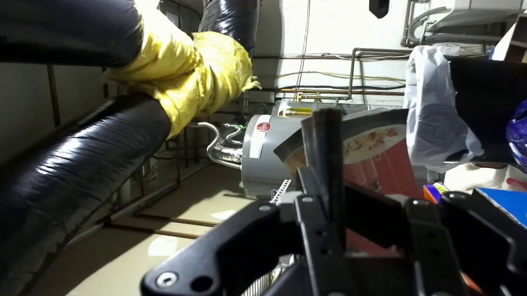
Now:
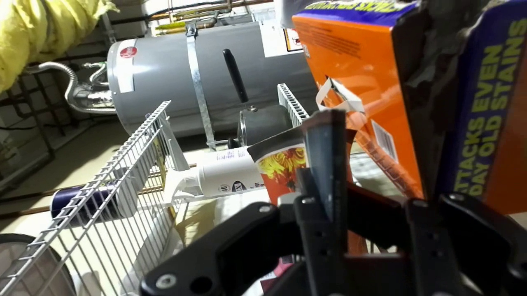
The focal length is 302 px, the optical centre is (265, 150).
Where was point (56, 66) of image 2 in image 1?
[209, 126]
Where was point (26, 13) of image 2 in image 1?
[202, 86]
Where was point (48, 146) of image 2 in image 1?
[178, 176]
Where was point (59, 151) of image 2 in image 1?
[183, 182]
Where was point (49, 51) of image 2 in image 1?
[204, 109]
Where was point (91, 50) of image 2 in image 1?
[228, 108]
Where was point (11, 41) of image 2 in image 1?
[188, 105]
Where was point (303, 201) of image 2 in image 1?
on the gripper
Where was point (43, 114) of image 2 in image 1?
[181, 150]
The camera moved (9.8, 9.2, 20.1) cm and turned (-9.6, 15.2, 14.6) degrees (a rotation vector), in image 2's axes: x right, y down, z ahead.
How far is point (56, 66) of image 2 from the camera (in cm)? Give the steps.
Match in image 1: (209, 126)
Lens distortion: small
Without the rotation = (209, 126) rotated by (9.6, -15.2, -14.6) degrees = (106, 97)
Disparity in x = 106 - 56 = 50 px
Pixels from centre = 106 - 265 = -159 px
Depth = (focal length * move right - pixels from centre * move ahead) / disparity = (302 * 9.8 - (-159) * 20.1) / 50 = (2959.6 - (-3195.9)) / 50 = 6155.5 / 50 = 123.1 cm
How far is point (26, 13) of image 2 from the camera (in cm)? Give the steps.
Match in image 1: (202, 86)
Lens distortion: small
Without the rotation = (202, 86) rotated by (9.6, -15.2, -14.6) degrees = (82, 53)
Disparity in x = 82 - 26 = 56 px
Pixels from centre = 82 - 265 = -183 px
Depth = (focal length * move right - pixels from centre * move ahead) / disparity = (302 * 9.8 - (-183) * 20.1) / 56 = (2959.6 - (-3678.3)) / 56 = 6637.9 / 56 = 118.5 cm
